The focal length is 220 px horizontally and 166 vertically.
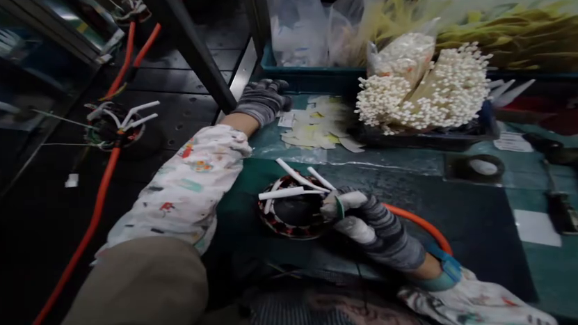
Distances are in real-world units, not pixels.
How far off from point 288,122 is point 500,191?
394mm

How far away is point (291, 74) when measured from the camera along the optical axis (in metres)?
0.416

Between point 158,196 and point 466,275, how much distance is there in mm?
373

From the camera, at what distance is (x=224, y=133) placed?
314 mm

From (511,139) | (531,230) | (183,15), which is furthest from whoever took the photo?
(511,139)

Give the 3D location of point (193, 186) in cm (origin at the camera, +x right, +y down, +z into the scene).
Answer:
(-11.9, 4.0, 26.1)

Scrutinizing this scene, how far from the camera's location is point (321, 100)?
0.479 meters

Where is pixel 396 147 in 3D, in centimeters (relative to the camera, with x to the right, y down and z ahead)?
(19.8, -3.8, 43.1)

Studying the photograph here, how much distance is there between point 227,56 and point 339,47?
1.018ft

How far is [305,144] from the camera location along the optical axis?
432mm

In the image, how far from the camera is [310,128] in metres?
0.443

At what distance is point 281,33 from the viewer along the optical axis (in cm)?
44.3

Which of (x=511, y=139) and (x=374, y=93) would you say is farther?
(x=511, y=139)

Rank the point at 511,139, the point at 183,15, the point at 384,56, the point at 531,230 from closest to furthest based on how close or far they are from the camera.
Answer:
the point at 183,15
the point at 384,56
the point at 531,230
the point at 511,139

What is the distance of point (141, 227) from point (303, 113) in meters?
0.389

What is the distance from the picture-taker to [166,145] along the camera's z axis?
0.456 metres

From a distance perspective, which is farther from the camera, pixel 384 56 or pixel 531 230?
pixel 531 230

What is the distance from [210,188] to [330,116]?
0.309 meters

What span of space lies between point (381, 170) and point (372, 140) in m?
0.077

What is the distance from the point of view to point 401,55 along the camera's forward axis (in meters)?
0.310

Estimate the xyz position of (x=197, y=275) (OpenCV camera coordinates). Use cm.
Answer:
(-8.7, 14.1, 20.1)

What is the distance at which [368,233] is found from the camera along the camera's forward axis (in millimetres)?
229
